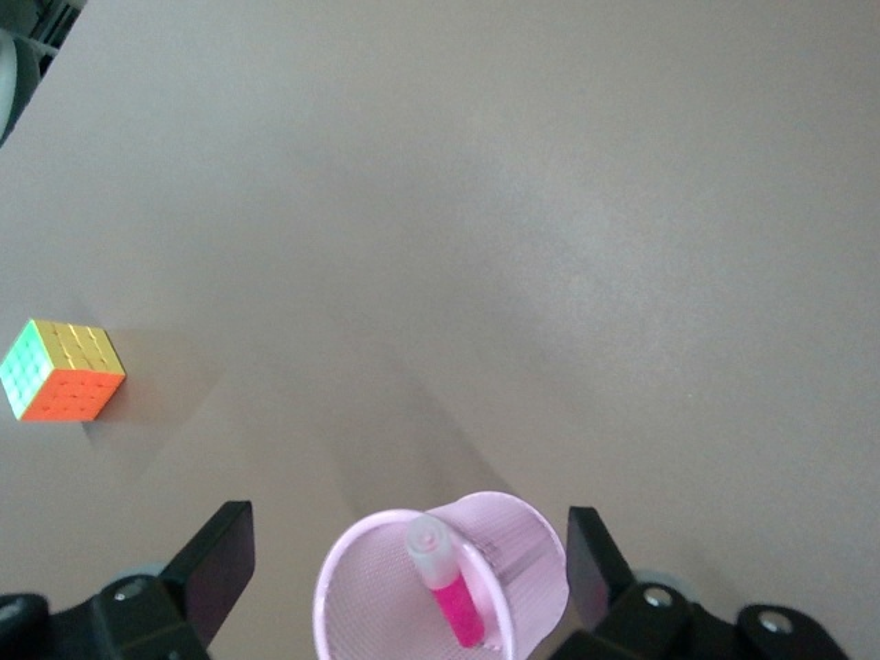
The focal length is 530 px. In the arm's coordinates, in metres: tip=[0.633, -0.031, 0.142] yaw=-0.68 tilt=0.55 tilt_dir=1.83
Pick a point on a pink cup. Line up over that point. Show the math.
Pink cup: pixel (530, 543)
Where the gripper would land: (540, 501)
Error right in the image: about 0.004 m
Error up in the image: about -0.016 m
Image right, in the arm's axes = (cos(yaw), sin(yaw)) = (cos(-0.68), sin(-0.68)) = (0.778, -0.629)
Image up, in the arm's axes = (-sin(yaw), cos(yaw)) = (0.629, 0.778)
Move = error right * image right + error up * image up = 0.004 * (0.778, -0.629) + (-0.016) * (0.629, 0.778) = (-0.007, -0.015) m
Goal = tip + move = (0.633, -0.031) + (-0.007, -0.015) = (0.626, -0.046) m
Distance to move = sqrt((-0.007)^2 + (-0.015)^2) = 0.017 m
Lined up already (within 0.02 m)? 0.017 < 0.02, so yes
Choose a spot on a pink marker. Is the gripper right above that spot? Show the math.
Pink marker: pixel (450, 587)
Where the gripper would land: (540, 501)
Error right in the image: about -0.018 m
Error up in the image: about -0.029 m
Image right, in the arm's axes = (cos(yaw), sin(yaw)) = (cos(-0.68), sin(-0.68)) = (0.778, -0.629)
Image up, in the arm's axes = (-sin(yaw), cos(yaw)) = (0.629, 0.778)
Move = error right * image right + error up * image up = -0.018 * (0.778, -0.629) + (-0.029) * (0.629, 0.778) = (-0.032, -0.011) m
Goal = tip + move = (0.633, -0.031) + (-0.032, -0.011) = (0.601, -0.042) m
Distance to move = sqrt((-0.032)^2 + (-0.011)^2) = 0.034 m
Lined up (within 0.02 m)? 0.034 >= 0.02, so no
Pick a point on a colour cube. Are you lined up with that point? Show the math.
Colour cube: pixel (62, 367)
Where the gripper would land: (540, 501)
Error right in the image: about -0.363 m
Error up in the image: about 0.099 m
Image right, in the arm's axes = (cos(yaw), sin(yaw)) = (cos(-0.68), sin(-0.68)) = (0.778, -0.629)
Image up, in the arm's axes = (-sin(yaw), cos(yaw)) = (0.629, 0.778)
Move = error right * image right + error up * image up = -0.363 * (0.778, -0.629) + 0.099 * (0.629, 0.778) = (-0.220, 0.305) m
Goal = tip + move = (0.633, -0.031) + (-0.220, 0.305) = (0.413, 0.274) m
Distance to move = sqrt((-0.220)^2 + 0.305^2) = 0.376 m
Lined up (within 0.02 m)? 0.376 >= 0.02, so no
